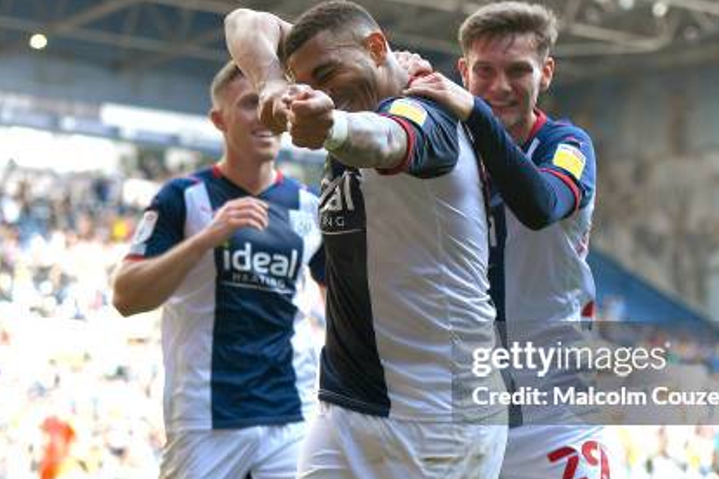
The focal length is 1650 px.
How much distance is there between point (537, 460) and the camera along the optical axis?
5249 mm

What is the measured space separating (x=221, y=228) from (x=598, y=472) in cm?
172

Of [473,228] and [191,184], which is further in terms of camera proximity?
[191,184]

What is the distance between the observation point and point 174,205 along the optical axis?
6.75 metres

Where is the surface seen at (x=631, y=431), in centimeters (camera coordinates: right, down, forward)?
(475, 335, 2887)

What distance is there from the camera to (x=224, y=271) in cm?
669

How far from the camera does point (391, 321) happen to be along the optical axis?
432 cm

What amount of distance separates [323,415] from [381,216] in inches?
24.2

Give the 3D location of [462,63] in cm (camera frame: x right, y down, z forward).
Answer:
(35, -59, 554)

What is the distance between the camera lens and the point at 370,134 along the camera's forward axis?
3.75 metres

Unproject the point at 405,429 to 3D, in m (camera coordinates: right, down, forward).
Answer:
(0.12, 0.49, 4.29)

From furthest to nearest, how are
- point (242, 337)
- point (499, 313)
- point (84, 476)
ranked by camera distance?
1. point (84, 476)
2. point (242, 337)
3. point (499, 313)

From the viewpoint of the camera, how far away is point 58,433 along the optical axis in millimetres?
19347

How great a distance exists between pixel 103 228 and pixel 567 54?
1272 centimetres

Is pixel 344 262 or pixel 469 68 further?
pixel 469 68

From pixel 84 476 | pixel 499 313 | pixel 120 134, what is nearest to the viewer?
pixel 499 313

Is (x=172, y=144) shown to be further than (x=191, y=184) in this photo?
Yes

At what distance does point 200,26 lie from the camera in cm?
3838

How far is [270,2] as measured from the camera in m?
36.4

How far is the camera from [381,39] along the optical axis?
4243 millimetres

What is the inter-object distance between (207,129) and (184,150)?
2.82 feet

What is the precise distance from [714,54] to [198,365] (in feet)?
110

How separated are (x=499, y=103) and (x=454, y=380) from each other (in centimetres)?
126
